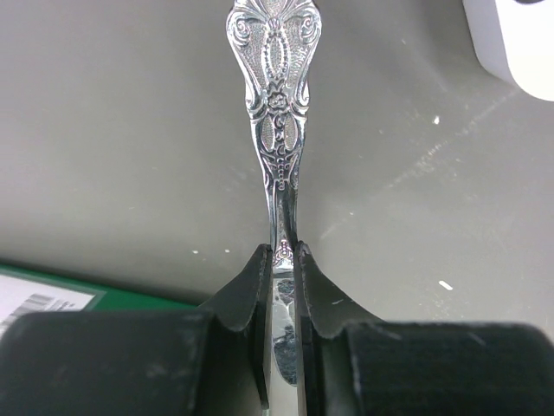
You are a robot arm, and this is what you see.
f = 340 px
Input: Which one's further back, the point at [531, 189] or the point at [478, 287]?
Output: The farther one is the point at [478, 287].
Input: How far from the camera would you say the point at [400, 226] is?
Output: That's 0.171 meters.
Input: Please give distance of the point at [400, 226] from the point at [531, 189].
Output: Straight line: 0.058 meters.
